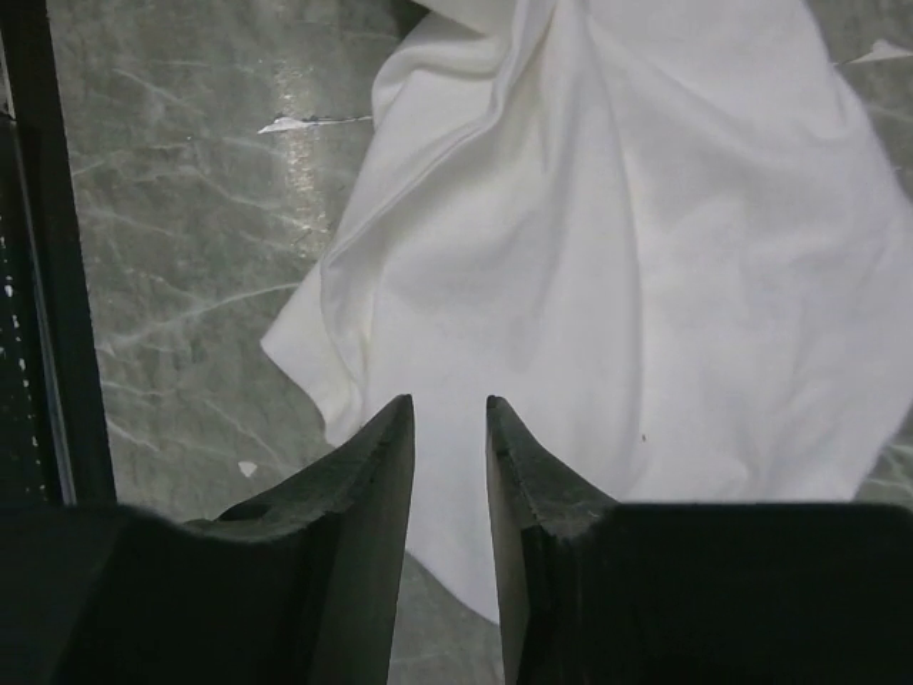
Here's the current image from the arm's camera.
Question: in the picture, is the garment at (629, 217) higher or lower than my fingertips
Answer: In the picture, the garment at (629, 217) appears higher than the fingertips.

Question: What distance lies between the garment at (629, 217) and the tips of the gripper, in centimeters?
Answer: The fingertips are 17.1 centimeters from the garment at (629, 217).

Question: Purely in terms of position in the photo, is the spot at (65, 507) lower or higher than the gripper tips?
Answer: In the photo, the spot at (65, 507) appears lower than the gripper tips.

